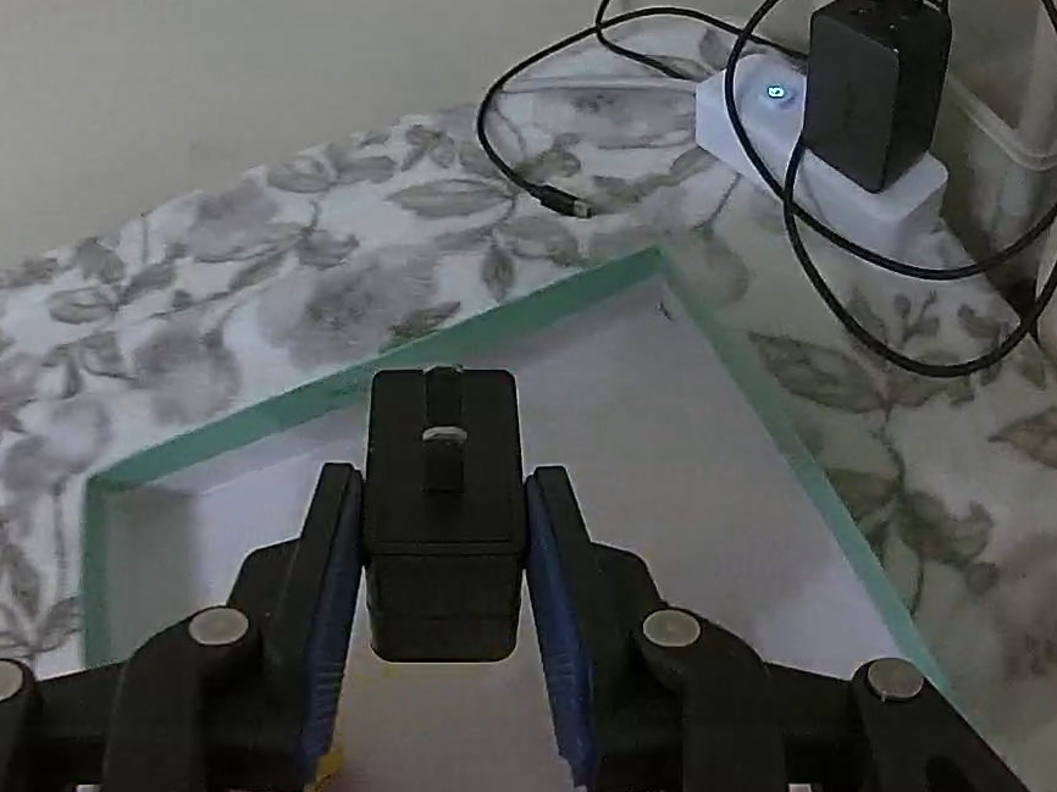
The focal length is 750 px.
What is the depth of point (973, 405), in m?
0.204
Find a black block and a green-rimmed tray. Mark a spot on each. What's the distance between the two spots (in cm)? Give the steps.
Black block: pixel (443, 515), depth ≈ 10.7 cm
Green-rimmed tray: pixel (299, 409), depth ≈ 26.0 cm
Gap in the image plane ≈ 5.0 cm
Depth gap = 26.0 − 10.7 = 15.3 cm
Straight-line distance = √(gap in the image plane² + depth gap²) = √(5.0² + 15.3²) = 16.1 cm
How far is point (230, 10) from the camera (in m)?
0.391
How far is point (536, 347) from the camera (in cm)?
26.6
